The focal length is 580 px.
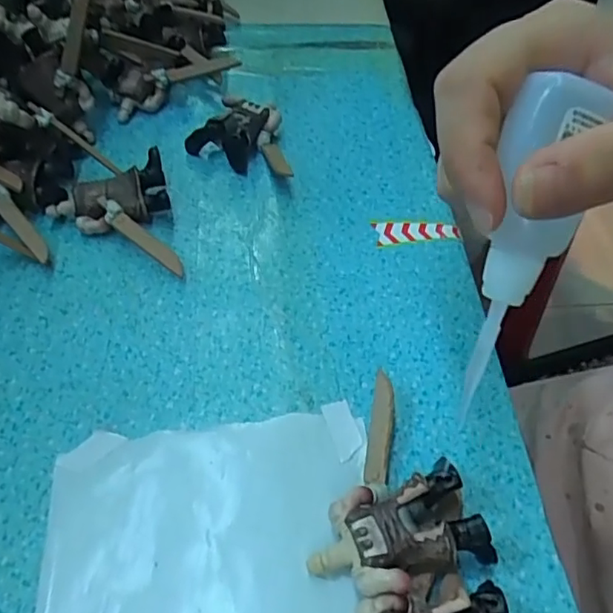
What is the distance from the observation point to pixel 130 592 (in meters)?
0.19

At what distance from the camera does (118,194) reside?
285 mm

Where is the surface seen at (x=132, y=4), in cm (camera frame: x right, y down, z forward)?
(-10.8, -18.7, 35.6)

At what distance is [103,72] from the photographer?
33.9cm

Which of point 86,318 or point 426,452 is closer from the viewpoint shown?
point 426,452

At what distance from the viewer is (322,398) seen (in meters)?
0.24

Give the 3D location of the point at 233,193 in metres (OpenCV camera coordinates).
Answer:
(-0.040, -0.062, 0.314)

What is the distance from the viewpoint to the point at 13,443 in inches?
8.86

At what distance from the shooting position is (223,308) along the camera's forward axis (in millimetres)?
267

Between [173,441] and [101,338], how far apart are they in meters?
0.06

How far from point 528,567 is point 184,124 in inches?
11.43

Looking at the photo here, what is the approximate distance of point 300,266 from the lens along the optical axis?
28.3 centimetres

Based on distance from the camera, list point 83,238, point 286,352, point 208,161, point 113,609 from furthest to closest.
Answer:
point 208,161 → point 83,238 → point 286,352 → point 113,609

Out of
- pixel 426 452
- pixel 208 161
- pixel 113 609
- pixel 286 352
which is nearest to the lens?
pixel 113 609

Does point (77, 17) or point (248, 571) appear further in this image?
point (77, 17)

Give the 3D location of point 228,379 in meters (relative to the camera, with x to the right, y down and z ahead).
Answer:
(-0.033, 0.031, 0.246)

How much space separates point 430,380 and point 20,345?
0.18 metres

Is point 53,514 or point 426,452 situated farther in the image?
point 426,452

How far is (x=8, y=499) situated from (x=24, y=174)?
0.16m

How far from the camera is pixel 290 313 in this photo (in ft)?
0.87

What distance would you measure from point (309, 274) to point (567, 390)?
0.23 metres

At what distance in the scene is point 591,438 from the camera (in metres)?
0.36

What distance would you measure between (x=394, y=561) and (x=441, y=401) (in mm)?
76
